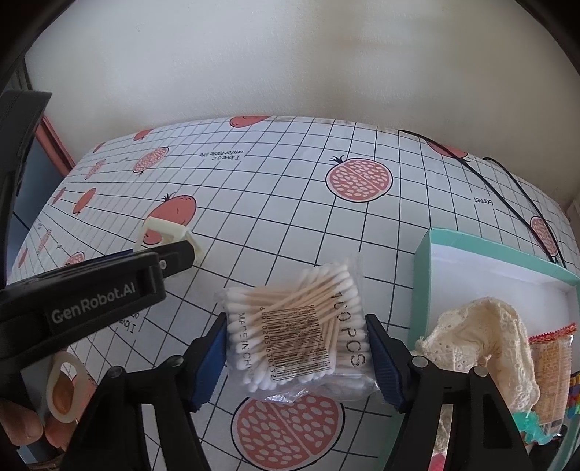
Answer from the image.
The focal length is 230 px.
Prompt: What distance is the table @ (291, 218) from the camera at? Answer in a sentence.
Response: It's about 7.3 in away.

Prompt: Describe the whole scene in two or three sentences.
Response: A black gripper reaches over a table covered with a white cloth that has a dark grid and red fruit prints, with a clear plastic pack of cotton swabs between its fingers. To the right is an open teal and white container holding a crumpled cream cloth and other small items. A plain pale wall is behind the table.

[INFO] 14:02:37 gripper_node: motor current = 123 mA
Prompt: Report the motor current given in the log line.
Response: 123 mA

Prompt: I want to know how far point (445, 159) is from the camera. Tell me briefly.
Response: Roughly 8.5 in from the viewpoint.

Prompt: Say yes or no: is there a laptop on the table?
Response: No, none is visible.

